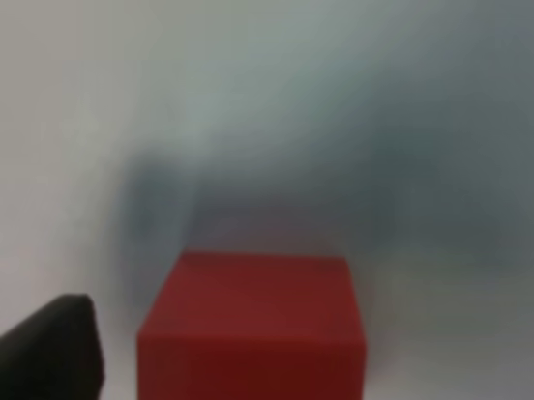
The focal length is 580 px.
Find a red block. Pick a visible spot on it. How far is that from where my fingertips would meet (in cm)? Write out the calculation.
Where the fingertips would meet: pixel (329, 321), depth ≈ 12.0 cm
Red block: pixel (242, 327), depth ≈ 10.3 cm
Forward = object depth - fingertip depth = 10.3 - 12.0 = -1.7 cm
Right of the fingertips ≈ -1.6 cm
Down from the fingertips ≈ -0.3 cm
Distance = sqrt(forward^2 + right^2 + down^2) = sqrt((-1.7)^2 + (-1.6)^2 + (-0.3)^2) = 2.4 cm
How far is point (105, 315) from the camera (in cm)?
14.2
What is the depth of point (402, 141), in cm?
13.6
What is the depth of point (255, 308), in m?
0.110
